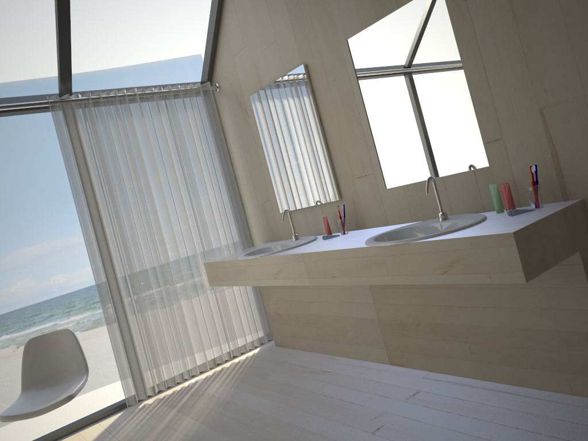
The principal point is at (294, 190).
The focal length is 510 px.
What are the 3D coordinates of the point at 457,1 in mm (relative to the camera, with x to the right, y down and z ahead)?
(730, -843, 2272)

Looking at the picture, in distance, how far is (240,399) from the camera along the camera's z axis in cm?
298

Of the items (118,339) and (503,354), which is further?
(118,339)

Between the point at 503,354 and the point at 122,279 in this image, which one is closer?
the point at 503,354

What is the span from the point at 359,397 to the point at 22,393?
183 centimetres

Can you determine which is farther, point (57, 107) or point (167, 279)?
point (167, 279)

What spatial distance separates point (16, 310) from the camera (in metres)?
11.9

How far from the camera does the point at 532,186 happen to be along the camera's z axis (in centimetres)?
205

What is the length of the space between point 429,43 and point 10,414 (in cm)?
274

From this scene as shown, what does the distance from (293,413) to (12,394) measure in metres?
11.7

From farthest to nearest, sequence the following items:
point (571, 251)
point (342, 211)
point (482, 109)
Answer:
point (342, 211) > point (482, 109) > point (571, 251)

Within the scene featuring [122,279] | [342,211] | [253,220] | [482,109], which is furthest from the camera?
[253,220]

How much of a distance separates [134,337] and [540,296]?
8.23 feet

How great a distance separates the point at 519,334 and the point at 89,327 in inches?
485

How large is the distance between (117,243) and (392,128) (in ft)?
6.42

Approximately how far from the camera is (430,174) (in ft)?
8.48

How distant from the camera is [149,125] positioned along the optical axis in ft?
12.0

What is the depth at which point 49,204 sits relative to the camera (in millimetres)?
12538

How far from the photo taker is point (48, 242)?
1243 cm

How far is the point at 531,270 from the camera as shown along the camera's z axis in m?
1.73

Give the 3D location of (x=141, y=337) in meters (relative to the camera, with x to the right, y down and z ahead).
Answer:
(-1.01, 0.98, 3.38)

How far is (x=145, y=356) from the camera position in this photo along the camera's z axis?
11.1 ft

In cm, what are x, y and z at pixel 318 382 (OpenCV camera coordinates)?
(14, 111, 292)
